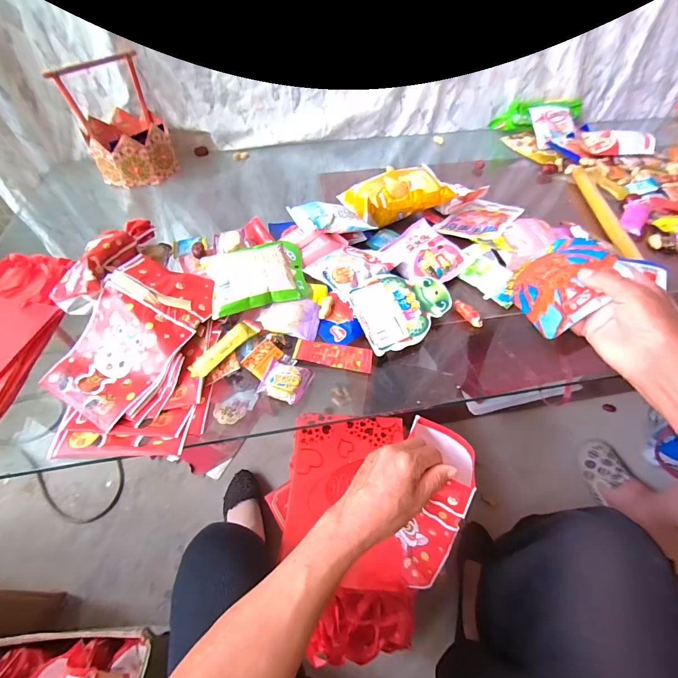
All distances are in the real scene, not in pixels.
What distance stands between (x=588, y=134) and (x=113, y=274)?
3.568 feet

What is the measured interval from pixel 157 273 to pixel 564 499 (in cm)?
99.3

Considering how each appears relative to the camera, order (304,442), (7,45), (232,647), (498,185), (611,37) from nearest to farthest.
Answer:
(232,647), (304,442), (7,45), (611,37), (498,185)

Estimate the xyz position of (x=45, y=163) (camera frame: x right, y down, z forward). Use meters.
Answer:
(-0.700, -0.418, 0.813)

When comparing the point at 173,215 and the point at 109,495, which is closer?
the point at 109,495

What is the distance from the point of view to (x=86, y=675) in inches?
16.02

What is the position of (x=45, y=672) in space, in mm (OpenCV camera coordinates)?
(-348, 395, 404)

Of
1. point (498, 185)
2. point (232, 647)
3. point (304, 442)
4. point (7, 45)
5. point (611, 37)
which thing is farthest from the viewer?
point (498, 185)

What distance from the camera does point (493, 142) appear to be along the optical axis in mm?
959

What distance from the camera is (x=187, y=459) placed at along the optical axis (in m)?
0.847

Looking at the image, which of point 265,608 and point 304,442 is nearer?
point 265,608

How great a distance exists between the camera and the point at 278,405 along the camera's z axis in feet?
3.042

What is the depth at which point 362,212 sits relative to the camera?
61.6 cm

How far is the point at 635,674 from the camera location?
0.285 metres

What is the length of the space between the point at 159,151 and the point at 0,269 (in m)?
0.392

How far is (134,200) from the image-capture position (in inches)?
34.83

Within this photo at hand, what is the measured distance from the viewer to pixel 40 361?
1.559ft

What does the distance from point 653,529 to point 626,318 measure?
581 millimetres

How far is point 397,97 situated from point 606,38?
0.528 m

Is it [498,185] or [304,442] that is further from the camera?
[498,185]

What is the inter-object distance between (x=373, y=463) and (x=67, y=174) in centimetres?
104.6

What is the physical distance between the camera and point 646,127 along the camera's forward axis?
1.020 meters

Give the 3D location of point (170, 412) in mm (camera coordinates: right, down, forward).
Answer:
(-207, 90, 418)
